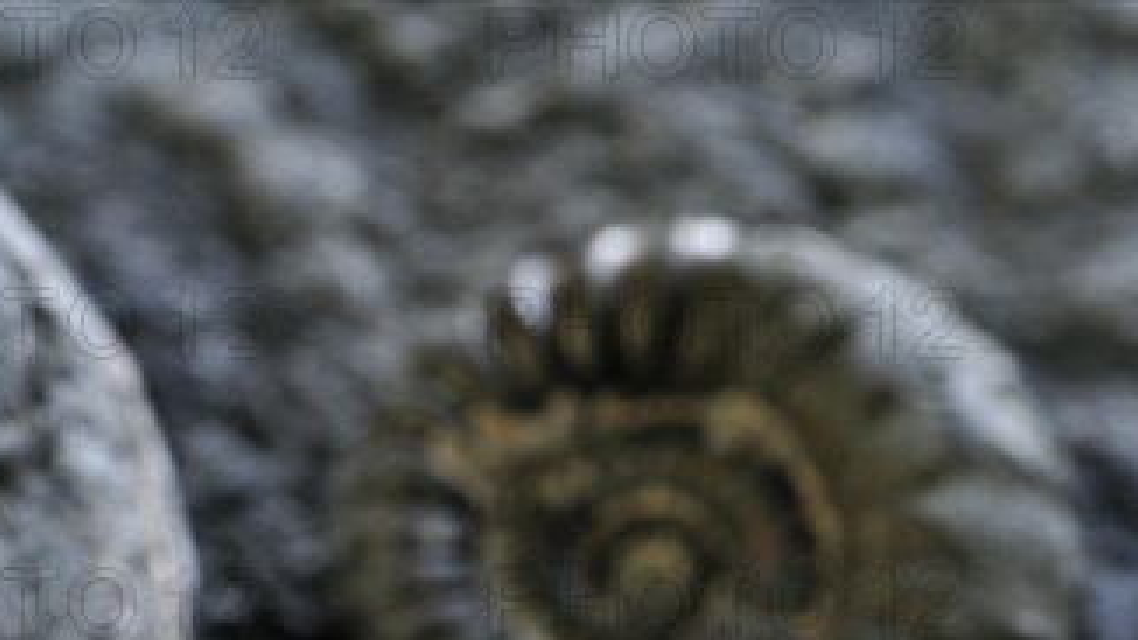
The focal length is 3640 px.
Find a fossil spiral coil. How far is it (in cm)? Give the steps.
Position in the image: (695, 484)
Endpoints: (337, 533), (1045, 435)
Size in the image = √((1045 − 337)² + (533 − 435)²) = 715 px
Actual size ≈ 4.2 cm
Depth = focal length × actual size / size in the image = 3640 × 4.2 / 715 = 21.4 cm
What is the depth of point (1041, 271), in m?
0.234
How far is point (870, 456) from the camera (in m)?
0.209
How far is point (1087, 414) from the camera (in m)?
0.226
